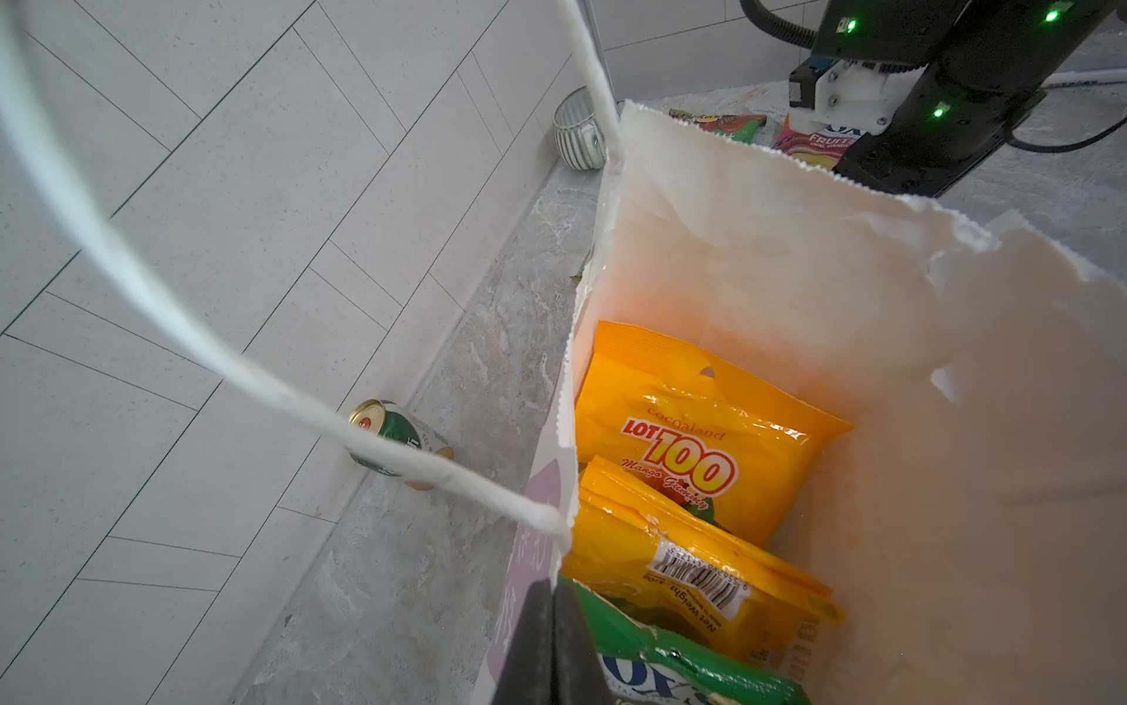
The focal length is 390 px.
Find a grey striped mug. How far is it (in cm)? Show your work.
Location: (581, 150)
Edge pixels: (567, 97), (586, 169)
Size in the image = √((586 - 567)² + (169 - 97)²) = 74 px
True size ≈ 12.2 cm
Distance from the camera = focal length · true size / size in the image = 390 · 12.2 / 74 = 64.3 cm
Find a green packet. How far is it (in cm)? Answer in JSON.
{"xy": [745, 126], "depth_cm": 52.3}
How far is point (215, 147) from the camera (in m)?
0.36
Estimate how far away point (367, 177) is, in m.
0.47
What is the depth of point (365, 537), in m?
0.48
